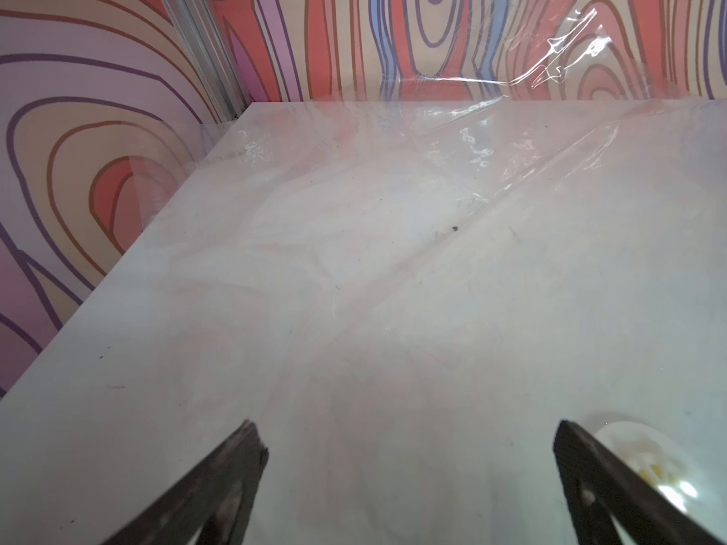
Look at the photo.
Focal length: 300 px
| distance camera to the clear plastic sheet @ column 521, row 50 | 35.6 centimetres |
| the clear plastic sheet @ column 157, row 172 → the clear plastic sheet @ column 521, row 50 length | 43.0 centimetres |
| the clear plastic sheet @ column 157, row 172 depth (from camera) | 33.0 centimetres |
